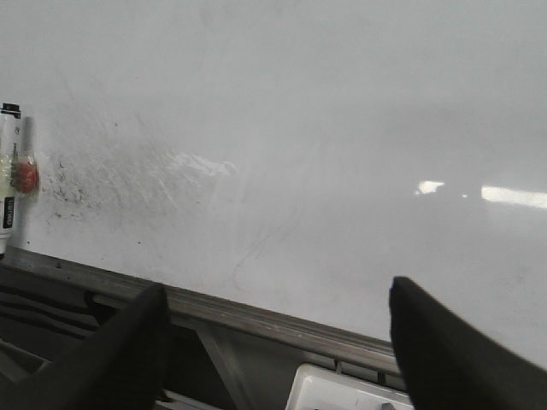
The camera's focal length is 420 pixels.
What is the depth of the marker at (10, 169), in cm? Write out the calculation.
Actual span ≈ 12.2 cm
Edges: (10, 103), (10, 237)
Span in pixels = 237 − 103 = 134 px
Depth = focal length × actual span / span in pixels = 420 × 12.2 / 134 = 38.2 cm
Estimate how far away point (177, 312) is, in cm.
32.6
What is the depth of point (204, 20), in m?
0.308
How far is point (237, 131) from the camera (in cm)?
30.4
